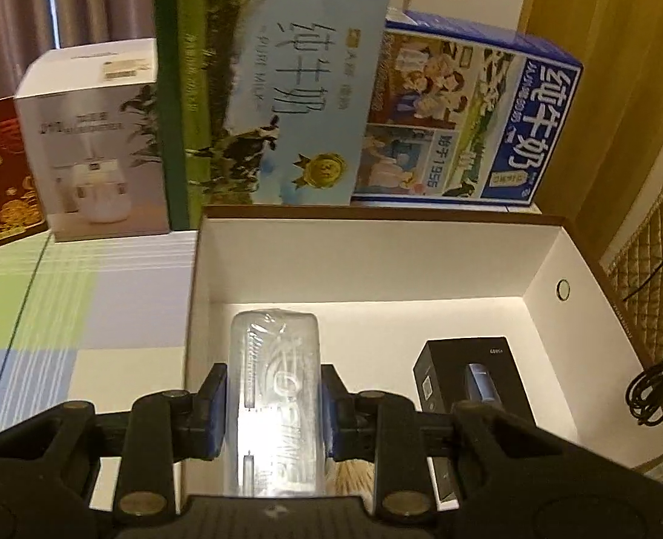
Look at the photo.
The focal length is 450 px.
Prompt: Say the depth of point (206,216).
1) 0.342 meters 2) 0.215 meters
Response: 1

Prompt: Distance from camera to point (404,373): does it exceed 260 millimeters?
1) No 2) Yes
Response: 2

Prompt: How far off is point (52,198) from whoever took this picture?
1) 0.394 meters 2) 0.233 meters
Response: 1

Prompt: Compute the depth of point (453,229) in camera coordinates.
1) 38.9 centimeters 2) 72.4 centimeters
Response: 1

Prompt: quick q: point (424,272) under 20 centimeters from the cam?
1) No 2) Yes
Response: 1

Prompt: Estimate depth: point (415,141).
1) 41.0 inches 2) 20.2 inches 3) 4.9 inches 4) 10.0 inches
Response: 2

